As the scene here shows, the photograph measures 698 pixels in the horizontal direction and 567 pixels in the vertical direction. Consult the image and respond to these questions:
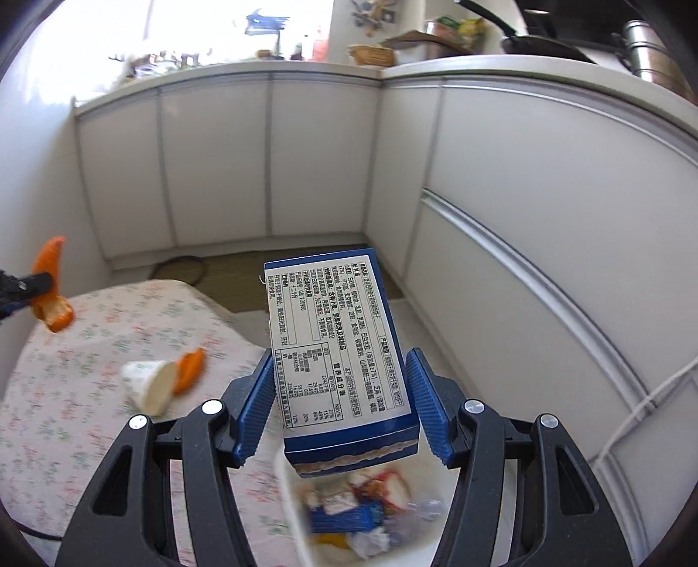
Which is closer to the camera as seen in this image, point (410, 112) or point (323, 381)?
point (323, 381)

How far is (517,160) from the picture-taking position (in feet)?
1.22

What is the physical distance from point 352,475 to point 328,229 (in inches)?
36.46

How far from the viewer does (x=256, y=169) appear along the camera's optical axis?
871mm

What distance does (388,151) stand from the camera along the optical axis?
2.737ft

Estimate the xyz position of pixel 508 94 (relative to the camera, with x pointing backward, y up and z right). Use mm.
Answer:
(-332, 365, 310)

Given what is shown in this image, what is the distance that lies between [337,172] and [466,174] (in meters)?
0.57

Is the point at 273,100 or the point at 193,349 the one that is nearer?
the point at 193,349

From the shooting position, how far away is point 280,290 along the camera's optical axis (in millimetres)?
122

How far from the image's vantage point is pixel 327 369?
10.4cm

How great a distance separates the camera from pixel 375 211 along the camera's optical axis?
1024 mm

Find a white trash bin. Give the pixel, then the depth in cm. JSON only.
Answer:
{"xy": [290, 493], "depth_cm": 23.0}

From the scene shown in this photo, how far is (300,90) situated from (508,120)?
27.32 inches

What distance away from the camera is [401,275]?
0.89 m

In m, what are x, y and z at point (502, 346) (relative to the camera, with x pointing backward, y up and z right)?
(-0.469, -0.117, 0.322)

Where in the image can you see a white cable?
(679, 374)

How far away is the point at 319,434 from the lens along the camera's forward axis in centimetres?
9.4

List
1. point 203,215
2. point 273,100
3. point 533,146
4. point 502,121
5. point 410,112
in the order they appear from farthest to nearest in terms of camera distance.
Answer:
point 203,215 → point 273,100 → point 410,112 → point 502,121 → point 533,146

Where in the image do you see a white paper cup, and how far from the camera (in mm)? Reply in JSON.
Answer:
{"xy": [148, 386], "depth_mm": 264}

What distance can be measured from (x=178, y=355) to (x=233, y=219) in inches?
28.64
